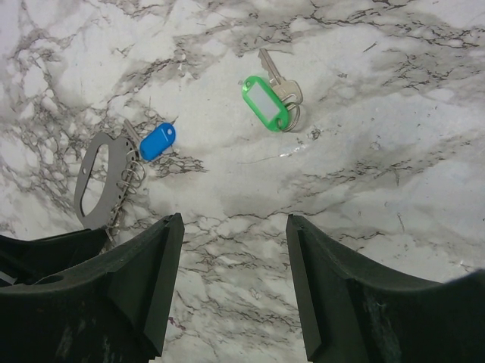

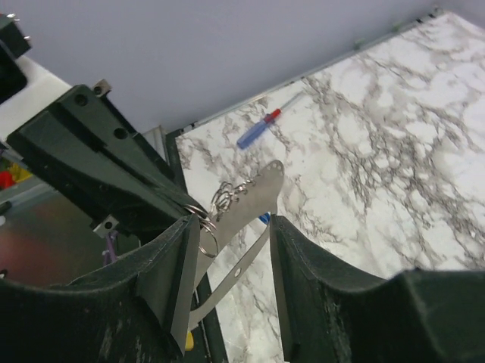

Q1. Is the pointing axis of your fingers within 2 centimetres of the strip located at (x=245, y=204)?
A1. No.

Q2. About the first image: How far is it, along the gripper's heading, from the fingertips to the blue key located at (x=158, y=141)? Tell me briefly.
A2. Estimated 13.5 centimetres.

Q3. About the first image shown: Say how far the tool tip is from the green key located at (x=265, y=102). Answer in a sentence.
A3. That's about 11.3 centimetres.

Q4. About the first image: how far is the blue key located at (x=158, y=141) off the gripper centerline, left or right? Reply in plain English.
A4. 7.7 centimetres to the left to line up with the blue key located at (x=158, y=141).

